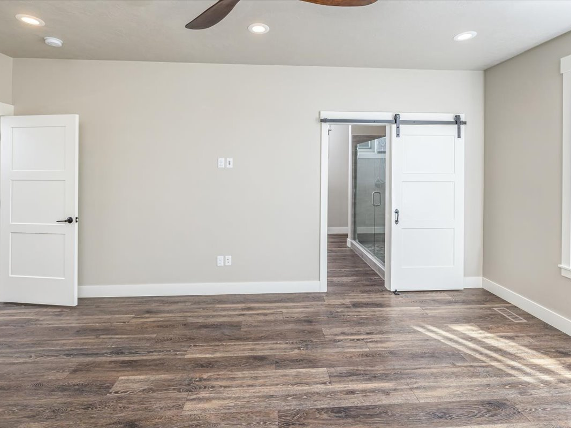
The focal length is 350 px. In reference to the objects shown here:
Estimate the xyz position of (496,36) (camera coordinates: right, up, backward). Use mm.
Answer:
(1876, 1583, -3075)

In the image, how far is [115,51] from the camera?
3.51 metres

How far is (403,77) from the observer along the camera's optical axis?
4.04 m

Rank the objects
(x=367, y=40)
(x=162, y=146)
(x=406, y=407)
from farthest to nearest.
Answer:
(x=162, y=146) > (x=367, y=40) > (x=406, y=407)

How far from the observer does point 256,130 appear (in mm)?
3963

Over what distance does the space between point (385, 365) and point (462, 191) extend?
258 centimetres

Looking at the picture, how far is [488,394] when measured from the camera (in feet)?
6.89

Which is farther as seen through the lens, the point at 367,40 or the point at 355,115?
the point at 355,115

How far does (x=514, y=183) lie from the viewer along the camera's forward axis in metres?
3.65

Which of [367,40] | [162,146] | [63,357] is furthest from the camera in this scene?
[162,146]

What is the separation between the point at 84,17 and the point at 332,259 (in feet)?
15.0

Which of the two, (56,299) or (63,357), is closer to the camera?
(63,357)

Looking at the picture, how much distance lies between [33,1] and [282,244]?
3042mm

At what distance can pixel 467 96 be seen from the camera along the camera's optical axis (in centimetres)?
411

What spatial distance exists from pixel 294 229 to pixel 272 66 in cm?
187

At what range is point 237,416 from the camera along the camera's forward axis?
1910mm

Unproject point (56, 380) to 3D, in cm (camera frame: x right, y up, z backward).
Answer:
(-148, -107, -224)

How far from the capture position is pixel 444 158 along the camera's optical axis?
13.4 ft

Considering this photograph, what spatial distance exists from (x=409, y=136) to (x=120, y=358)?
363 cm

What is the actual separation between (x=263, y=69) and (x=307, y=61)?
522 millimetres

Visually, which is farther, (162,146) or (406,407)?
(162,146)

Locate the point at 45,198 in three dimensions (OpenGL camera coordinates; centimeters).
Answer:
(-251, 16, -364)

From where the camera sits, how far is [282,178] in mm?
4024
